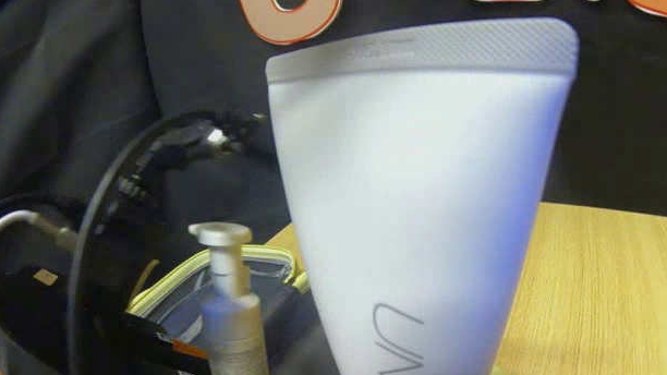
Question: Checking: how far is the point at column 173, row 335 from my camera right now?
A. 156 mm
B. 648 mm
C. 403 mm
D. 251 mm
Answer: C.

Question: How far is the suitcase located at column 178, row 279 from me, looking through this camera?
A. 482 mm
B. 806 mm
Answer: A.

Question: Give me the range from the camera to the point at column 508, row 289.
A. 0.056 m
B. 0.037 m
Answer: A.

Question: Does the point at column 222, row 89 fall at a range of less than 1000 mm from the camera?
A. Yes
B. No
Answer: A.

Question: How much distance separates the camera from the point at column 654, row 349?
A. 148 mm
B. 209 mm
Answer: B.

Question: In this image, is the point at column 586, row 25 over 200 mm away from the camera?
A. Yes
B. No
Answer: A.

